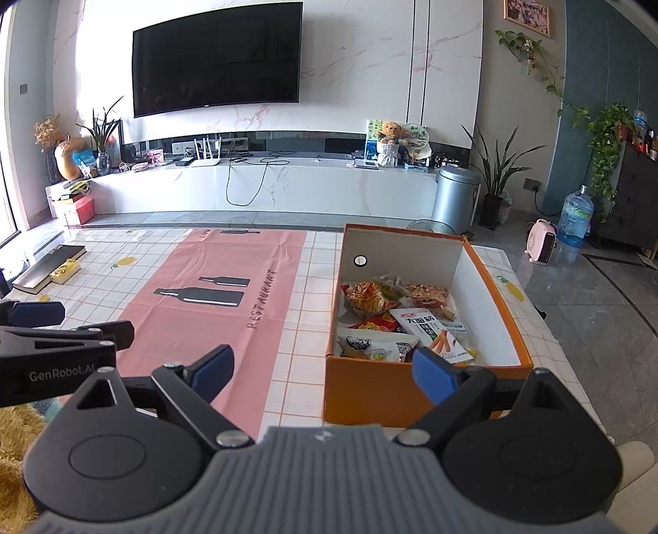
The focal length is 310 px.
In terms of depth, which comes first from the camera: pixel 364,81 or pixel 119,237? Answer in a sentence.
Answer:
Pixel 119,237 is closer to the camera.
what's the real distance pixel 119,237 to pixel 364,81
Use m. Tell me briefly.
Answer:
Just about 1.7 m.
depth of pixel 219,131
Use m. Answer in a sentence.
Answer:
Pixel 219,131 sits about 1.8 m away.
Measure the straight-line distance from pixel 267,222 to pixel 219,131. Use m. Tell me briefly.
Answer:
Close to 0.8 m.
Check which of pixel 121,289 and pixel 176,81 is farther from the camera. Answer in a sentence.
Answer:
I think pixel 176,81.
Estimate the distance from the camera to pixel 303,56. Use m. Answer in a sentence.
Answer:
Its depth is about 1.5 m.
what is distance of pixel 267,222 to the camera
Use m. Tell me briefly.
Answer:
Depth: 1.8 m.
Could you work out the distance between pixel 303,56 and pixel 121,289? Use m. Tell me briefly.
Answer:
Close to 1.8 m.
